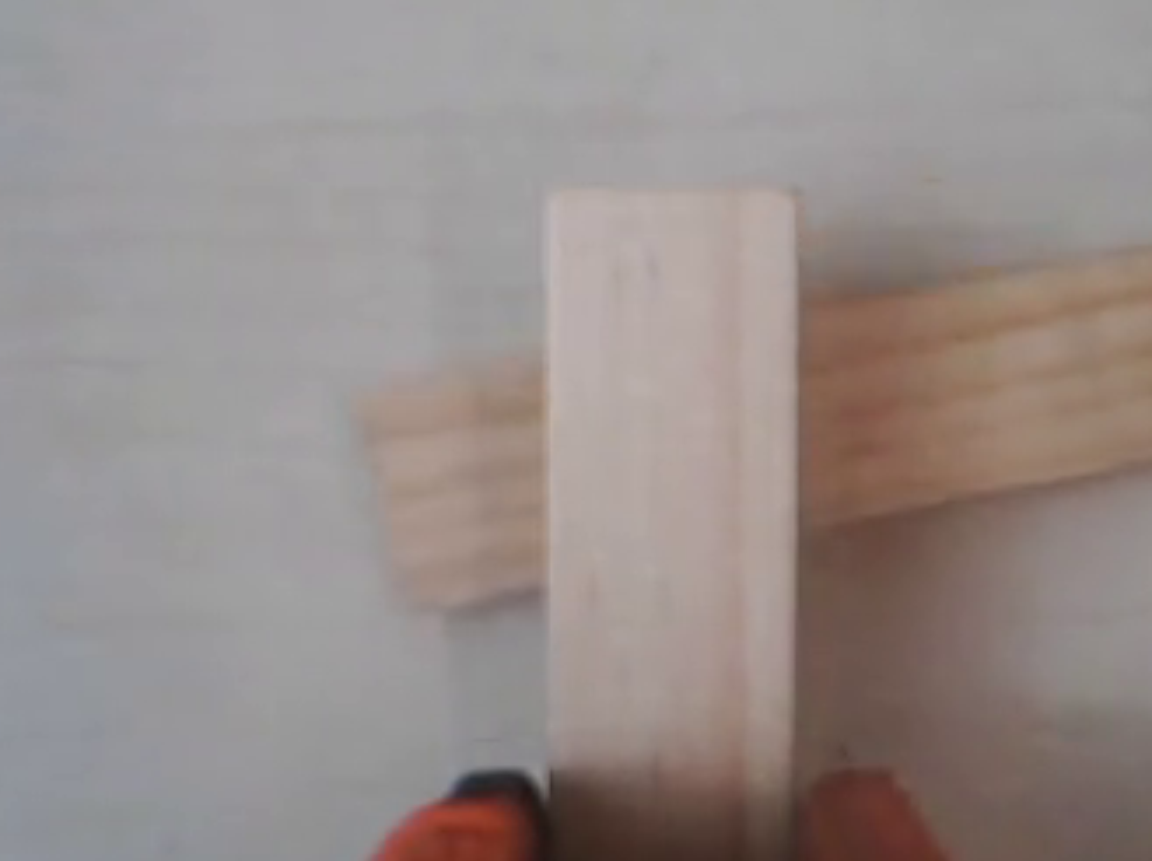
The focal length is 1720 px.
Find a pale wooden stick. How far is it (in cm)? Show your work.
Position in the image: (670, 281)
Edge pixels: (551, 775), (789, 775)
Span in pixels = 789 - 551 = 238 px
Physical span ≈ 1.5 cm
Distance from the camera = focal length * physical span / span in pixels = 1720 * 1.5 / 238 = 10.8 cm
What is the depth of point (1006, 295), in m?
0.14
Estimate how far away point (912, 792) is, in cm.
14.1
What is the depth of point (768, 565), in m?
0.11
